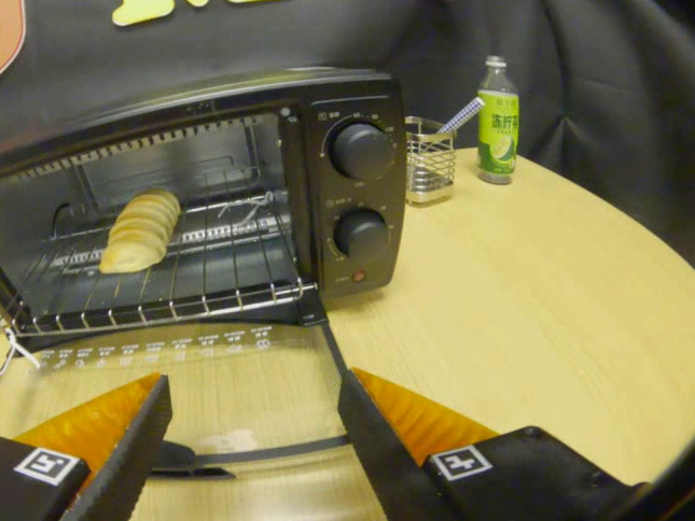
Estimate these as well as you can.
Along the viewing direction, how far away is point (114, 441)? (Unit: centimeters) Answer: 7.7 centimeters
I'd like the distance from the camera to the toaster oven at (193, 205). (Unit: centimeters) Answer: 37.1 centimeters
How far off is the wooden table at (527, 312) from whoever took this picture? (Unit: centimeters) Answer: 27.0 centimeters
